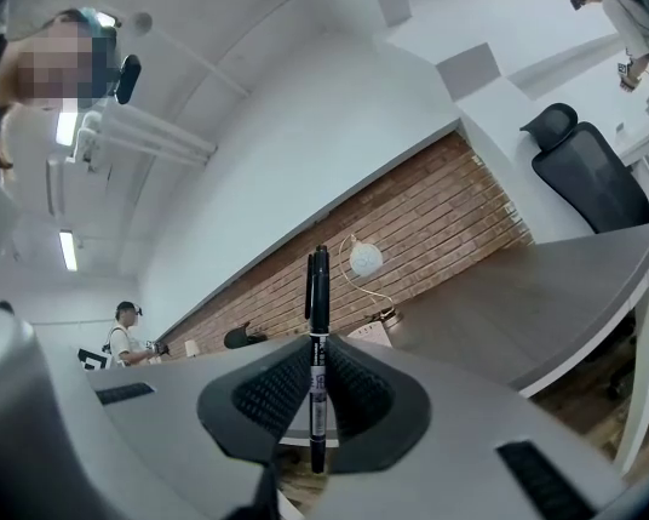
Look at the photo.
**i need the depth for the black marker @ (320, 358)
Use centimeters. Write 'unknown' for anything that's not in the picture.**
10.5

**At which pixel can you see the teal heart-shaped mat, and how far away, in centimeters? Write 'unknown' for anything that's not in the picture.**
unknown

